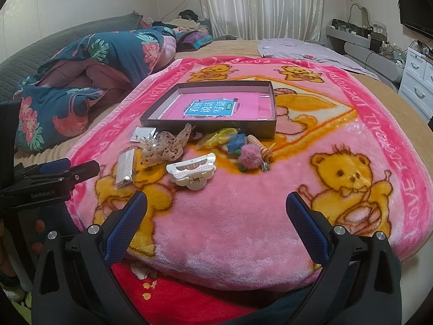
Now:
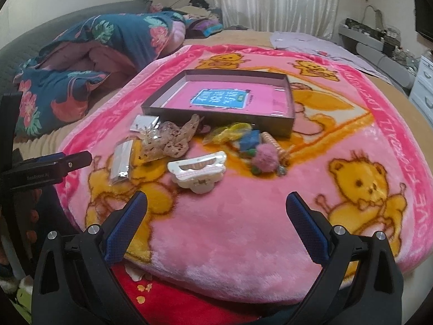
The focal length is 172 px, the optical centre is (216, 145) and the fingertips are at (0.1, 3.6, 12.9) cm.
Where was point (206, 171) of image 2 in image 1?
[199, 170]
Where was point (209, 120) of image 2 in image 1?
[200, 128]
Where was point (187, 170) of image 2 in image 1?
[182, 170]
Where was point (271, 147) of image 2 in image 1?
[255, 146]
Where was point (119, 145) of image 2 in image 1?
[122, 154]
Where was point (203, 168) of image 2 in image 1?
[196, 167]
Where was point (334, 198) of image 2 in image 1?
[316, 187]
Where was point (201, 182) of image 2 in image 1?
[196, 180]
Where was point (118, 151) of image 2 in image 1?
[122, 159]
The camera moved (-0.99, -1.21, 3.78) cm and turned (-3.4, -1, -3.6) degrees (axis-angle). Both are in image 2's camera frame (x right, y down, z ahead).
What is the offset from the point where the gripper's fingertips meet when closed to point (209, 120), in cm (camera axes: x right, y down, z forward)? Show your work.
Same point in image 1: (200, 128)
Lens distortion: small
With the camera's turn undone = (200, 128) rotated by (3.4, 1, 3.6) degrees = (204, 117)
Shift in x = 204 - 209 = -5 px, too small to triangulate
Depth: about 29.6 cm
Right of the camera = (x - centre x) * depth / focal length = (209 - 216) * 29.6 / 172 = -1.2 cm
Down from the camera = (y - centre y) * depth / focal length = (120 - 145) * 29.6 / 172 = -4.3 cm
From the fingertips = (right, down, depth) - fingertips = (-1.2, -4.3, 29.6) - (0.1, 3.6, 12.9) = (-1.3, -7.9, 16.7) cm
Between the fingers? no
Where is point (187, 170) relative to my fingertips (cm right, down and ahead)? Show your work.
Same point in image 1: (182, 170)
Lens distortion: small
With the camera's turn undone = (182, 170) rotated by (3.4, 1, 3.6) degrees = (184, 158)
Shift in y = 158 - 170 = -12 px
Pixels from centre = 158 - 145 = 13 px
Depth = (focal length * move down - pixels from centre * move ahead) / shift = (172 * (-1.21) - 13 * 3.78) / (-12) = (-208.12 - 49.14) / (-12) = -257.26 / (-12) = 21.4 cm
Right of the camera = (x - centre x) * depth / focal length = (187 - 216) * 21.4 / 172 = -3.6 cm
Down from the camera = (y - centre y) * depth / focal length = (170 - 145) * 21.4 / 172 = 3.1 cm
From the fingertips = (right, down, depth) - fingertips = (-3.6, 3.1, 21.4) - (0.1, 3.6, 12.9) = (-3.7, -0.5, 8.5) cm
Between the fingers? no
